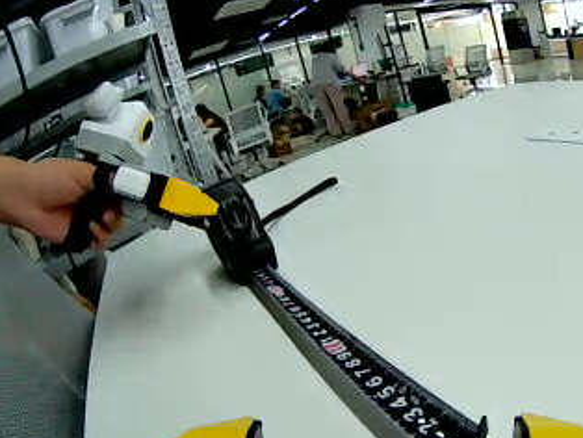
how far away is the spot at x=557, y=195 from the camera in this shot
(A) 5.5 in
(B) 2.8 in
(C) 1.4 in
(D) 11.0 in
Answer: D
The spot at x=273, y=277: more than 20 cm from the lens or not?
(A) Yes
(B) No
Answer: A
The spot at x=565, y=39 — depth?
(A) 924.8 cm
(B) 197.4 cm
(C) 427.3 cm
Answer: C
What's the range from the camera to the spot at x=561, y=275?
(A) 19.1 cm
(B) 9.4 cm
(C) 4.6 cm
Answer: A
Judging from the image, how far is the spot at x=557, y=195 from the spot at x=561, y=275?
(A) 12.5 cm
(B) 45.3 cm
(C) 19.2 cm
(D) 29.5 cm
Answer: A
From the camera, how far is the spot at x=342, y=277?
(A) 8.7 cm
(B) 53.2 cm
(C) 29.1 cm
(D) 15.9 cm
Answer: C
